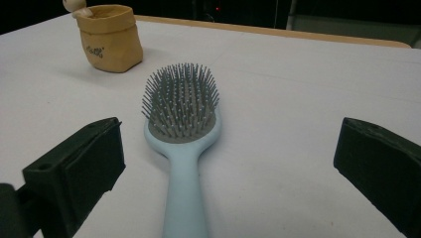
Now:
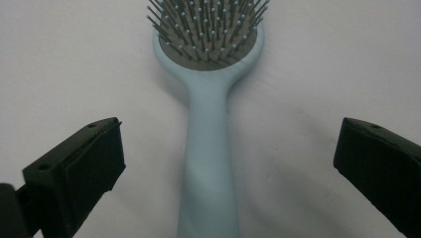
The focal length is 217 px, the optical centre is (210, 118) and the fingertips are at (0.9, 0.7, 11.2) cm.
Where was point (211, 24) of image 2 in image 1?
[183, 112]
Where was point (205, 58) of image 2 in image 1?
[180, 135]
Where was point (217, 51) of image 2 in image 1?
[189, 129]
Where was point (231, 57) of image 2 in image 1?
[199, 133]
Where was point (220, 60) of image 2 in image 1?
[191, 136]
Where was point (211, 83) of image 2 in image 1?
[185, 151]
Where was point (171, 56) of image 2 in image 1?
[156, 136]
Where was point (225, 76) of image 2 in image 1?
[195, 146]
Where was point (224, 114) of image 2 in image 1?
[196, 174]
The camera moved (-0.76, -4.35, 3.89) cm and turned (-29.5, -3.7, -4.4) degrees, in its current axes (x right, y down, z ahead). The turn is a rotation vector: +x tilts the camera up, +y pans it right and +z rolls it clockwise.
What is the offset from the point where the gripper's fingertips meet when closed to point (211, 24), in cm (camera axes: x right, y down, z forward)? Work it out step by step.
In image 1: (183, 112)
Lens distortion: small
Corrected for the turn = (183, 112) rotated by (29.5, 3.7, 4.4) degrees = (200, -14)
Shift in y = -14 - 24 = -38 px
Pixels from centre = -14 - 118 = -132 px
Depth = (focal length * move down - pixels from centre * move ahead) / shift = (217 * (-4.35) - (-132) * 3.89) / (-38) = (-943.95 - (-513.48)) / (-38) = -430.47 / (-38) = 11.3 cm
Right of the camera = (x - centre x) * depth / focal length = (211 - 210) * 11.3 / 217 = 0.1 cm
Down from the camera = (y - centre y) * depth / focal length = (24 - 118) * 11.3 / 217 = -4.9 cm
Offset = (right, down, depth) - fingertips = (0.1, -4.9, 11.3) - (0.9, 0.7, 11.2) = (-0.8, -5.6, 0.1) cm
Between the fingers? no
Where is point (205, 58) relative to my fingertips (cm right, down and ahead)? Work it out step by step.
In image 1: (180, 135)
Lens distortion: small
Corrected for the turn = (180, 135) rotated by (29.5, 3.7, 4.4) degrees = (195, 15)
Shift in y = 15 - 58 = -43 px
Pixels from centre = 15 - 118 = -103 px
Depth = (focal length * move down - pixels from centre * move ahead) / shift = (217 * (-4.35) - (-103) * 3.89) / (-43) = (-943.95 - (-400.67)) / (-43) = -543.28 / (-43) = 12.6 cm
Right of the camera = (x - centre x) * depth / focal length = (205 - 210) * 12.6 / 217 = -0.3 cm
Down from the camera = (y - centre y) * depth / focal length = (58 - 118) * 12.6 / 217 = -3.5 cm
Offset = (right, down, depth) - fingertips = (-0.3, -3.5, 12.6) - (0.9, 0.7, 11.2) = (-1.2, -4.2, 1.4) cm
Between the fingers? no
